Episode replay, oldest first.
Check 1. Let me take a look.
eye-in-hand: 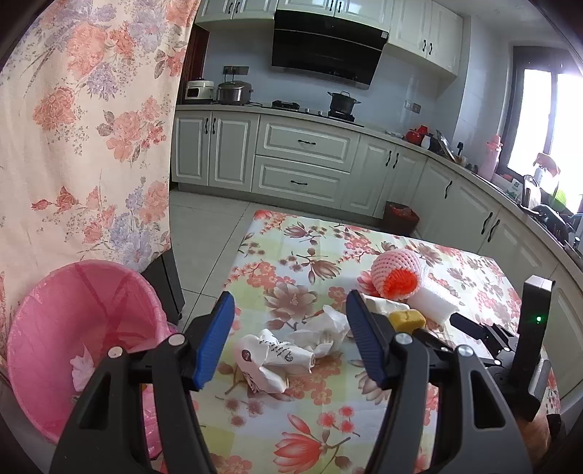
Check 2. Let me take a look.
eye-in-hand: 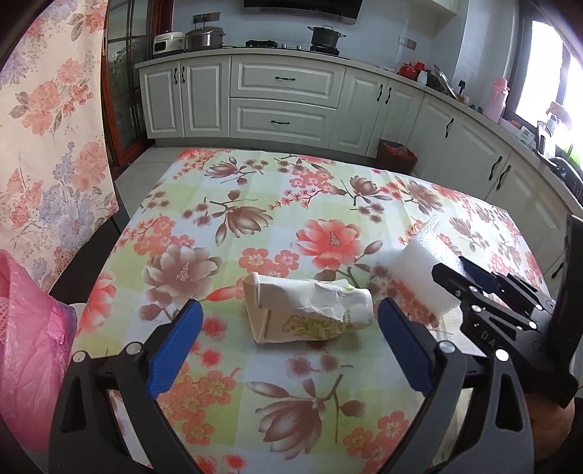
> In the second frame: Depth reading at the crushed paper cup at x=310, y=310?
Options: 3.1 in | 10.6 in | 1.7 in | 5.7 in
5.7 in
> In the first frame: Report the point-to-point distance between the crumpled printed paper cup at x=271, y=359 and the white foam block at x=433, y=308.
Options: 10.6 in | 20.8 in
10.6 in
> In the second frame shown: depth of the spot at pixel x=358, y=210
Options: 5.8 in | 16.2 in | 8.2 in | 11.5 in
11.5 in
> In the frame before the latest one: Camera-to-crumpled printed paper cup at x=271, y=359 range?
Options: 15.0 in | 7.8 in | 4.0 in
7.8 in
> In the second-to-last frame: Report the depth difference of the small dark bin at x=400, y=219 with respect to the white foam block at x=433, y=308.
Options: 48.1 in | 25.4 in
48.1 in
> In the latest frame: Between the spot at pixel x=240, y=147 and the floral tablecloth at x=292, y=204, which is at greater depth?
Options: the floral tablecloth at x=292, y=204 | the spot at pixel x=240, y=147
the spot at pixel x=240, y=147
